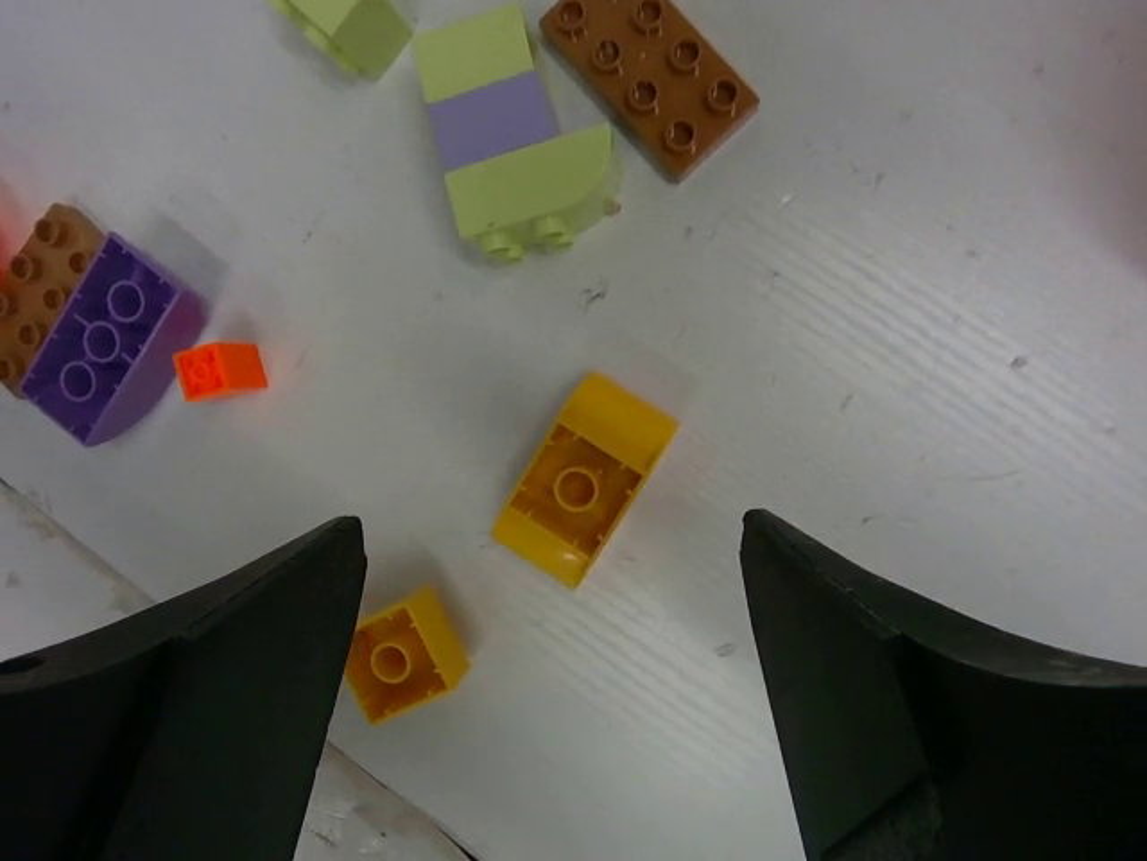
Teleop here, how wide is the small orange lego at <212, 368> so I can set the jaws? Report lengths in cm. Answer in a sentence.
I'd say 1.6 centimetres.
Give the true size of the purple brick at <101, 372> along its longest axis. Report lengths in cm. Tell me briefly.
Maybe 6.2 centimetres.
